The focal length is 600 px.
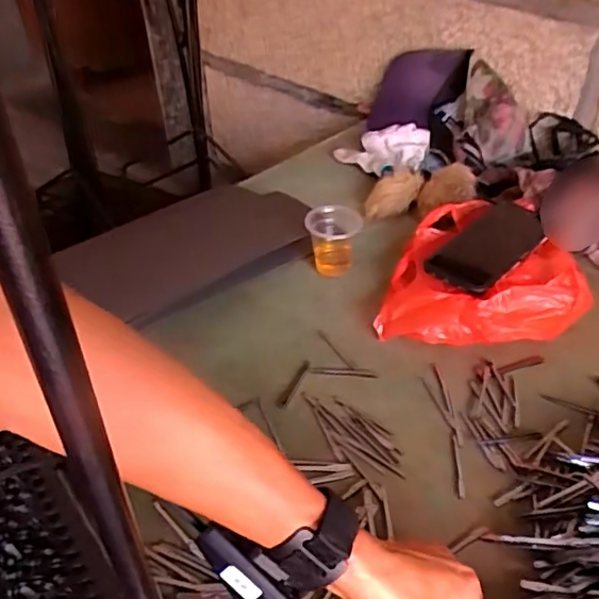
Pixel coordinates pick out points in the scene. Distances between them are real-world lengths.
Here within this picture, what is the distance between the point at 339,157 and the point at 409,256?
0.30m

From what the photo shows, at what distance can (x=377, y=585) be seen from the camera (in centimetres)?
31.0

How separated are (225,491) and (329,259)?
1.526 ft

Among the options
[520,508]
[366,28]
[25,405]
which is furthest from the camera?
[366,28]

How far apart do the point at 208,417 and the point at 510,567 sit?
0.933 feet

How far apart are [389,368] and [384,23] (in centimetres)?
72.0

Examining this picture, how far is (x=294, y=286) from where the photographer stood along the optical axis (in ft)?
2.32

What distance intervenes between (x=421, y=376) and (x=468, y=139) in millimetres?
487

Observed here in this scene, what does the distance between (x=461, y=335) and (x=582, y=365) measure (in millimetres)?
132

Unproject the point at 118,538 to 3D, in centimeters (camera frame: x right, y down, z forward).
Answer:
(-5.0, 6.8, 17.0)

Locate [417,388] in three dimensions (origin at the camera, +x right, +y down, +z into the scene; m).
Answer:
(0.116, 0.089, 0.572)

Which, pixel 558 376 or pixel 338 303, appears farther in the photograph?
pixel 338 303

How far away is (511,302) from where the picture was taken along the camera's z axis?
0.60m

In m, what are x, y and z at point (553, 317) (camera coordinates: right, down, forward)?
(0.263, 0.019, 0.596)

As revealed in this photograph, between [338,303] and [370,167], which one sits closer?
[338,303]

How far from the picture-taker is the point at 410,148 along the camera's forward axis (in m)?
0.94

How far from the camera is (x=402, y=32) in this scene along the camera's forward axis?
3.473ft

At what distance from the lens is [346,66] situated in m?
1.17

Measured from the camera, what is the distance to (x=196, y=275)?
2.367 feet

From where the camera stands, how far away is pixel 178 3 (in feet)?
4.20

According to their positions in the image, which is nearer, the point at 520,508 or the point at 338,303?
the point at 520,508

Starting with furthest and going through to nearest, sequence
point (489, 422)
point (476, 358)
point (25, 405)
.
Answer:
point (476, 358), point (489, 422), point (25, 405)

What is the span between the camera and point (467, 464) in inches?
19.69
